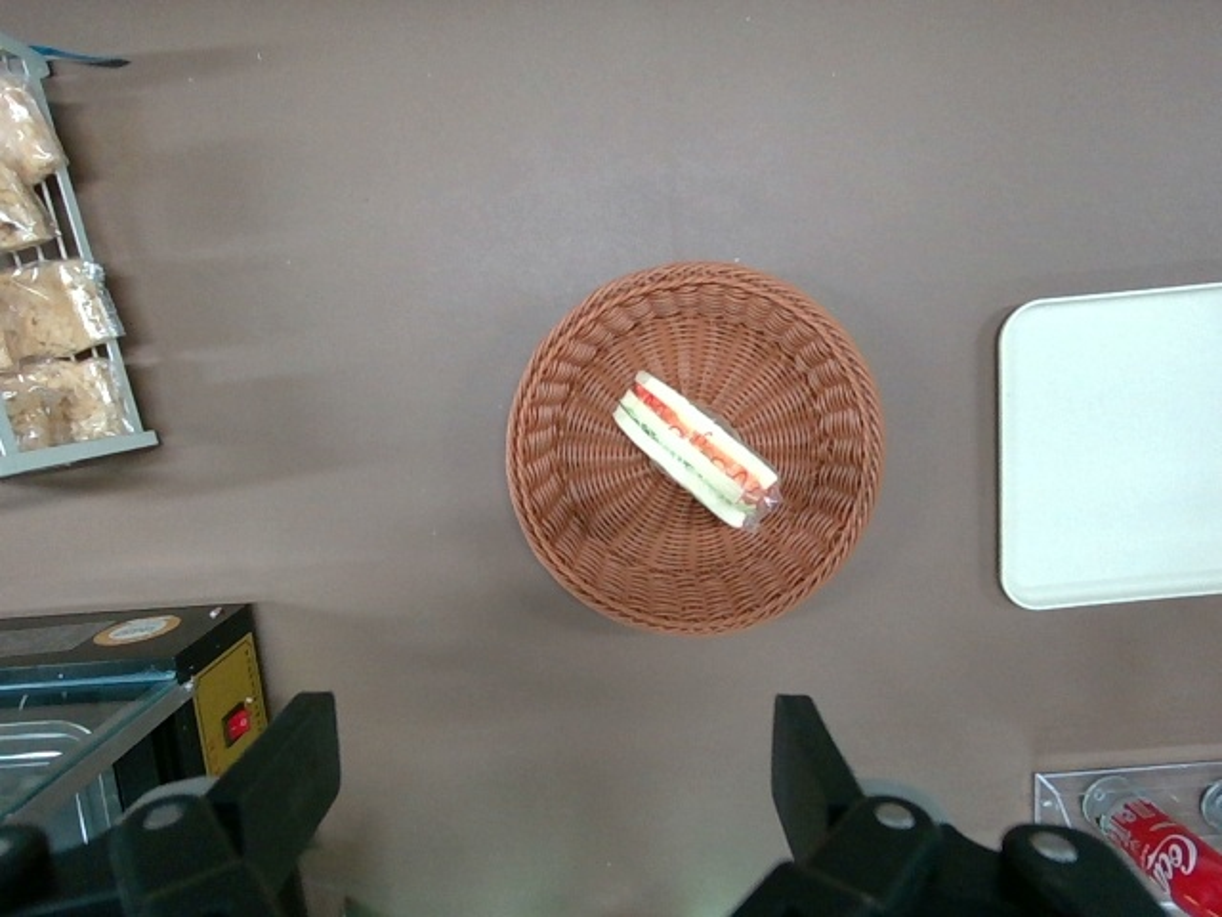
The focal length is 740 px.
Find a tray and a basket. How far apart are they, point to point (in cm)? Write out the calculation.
Tray: at (1110, 377), depth ≈ 61.4 cm
Basket: at (722, 333), depth ≈ 60.1 cm
Offset across the image ≈ 32.8 cm
Depth offset = 61.4 − 60.1 = 1.3 cm
Straight-line distance = √(offset across the image² + depth offset²) = √(32.8² + 1.3²) = 32.8 cm
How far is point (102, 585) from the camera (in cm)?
65.8
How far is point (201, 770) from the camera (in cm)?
55.5
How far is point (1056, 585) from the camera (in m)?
0.65
